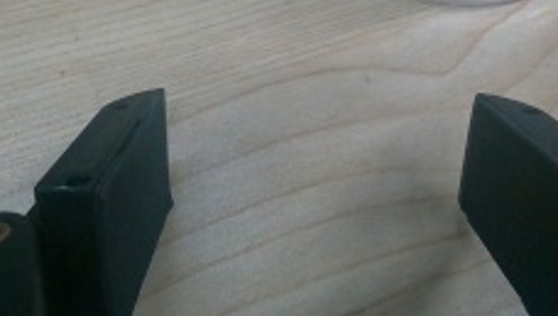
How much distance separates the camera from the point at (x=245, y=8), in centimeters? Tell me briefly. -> From the viewpoint of this photo, the point at (x=245, y=8) is 13.1 centimeters away.
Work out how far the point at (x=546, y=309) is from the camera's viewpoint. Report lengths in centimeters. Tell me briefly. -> The estimated depth of the point at (x=546, y=309) from the camera is 7.8 centimeters.
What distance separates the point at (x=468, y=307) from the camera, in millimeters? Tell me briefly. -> The point at (x=468, y=307) sits 106 millimeters from the camera.
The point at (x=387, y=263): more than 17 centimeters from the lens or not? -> no
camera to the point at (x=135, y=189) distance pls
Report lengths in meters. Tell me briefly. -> The camera is separated from the point at (x=135, y=189) by 0.078 meters.
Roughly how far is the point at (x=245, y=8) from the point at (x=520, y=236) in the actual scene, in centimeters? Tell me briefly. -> From the point at (x=245, y=8) to the point at (x=520, y=236) it is 8.3 centimeters.
